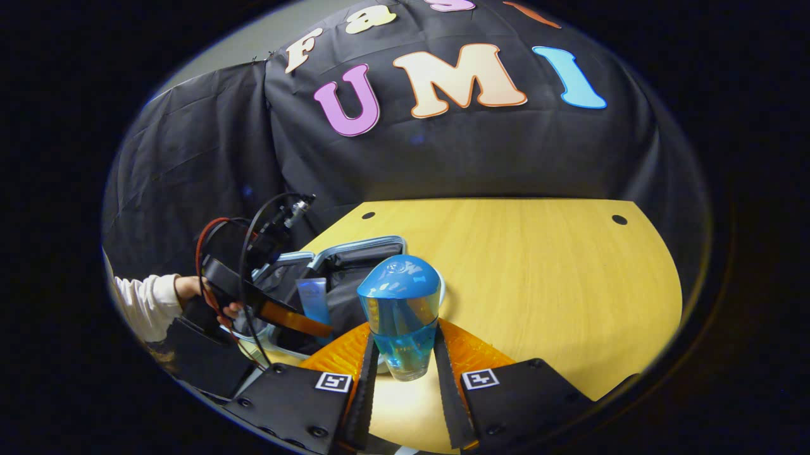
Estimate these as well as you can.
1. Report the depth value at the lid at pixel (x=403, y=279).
95 mm
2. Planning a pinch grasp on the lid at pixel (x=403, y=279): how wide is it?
36 mm
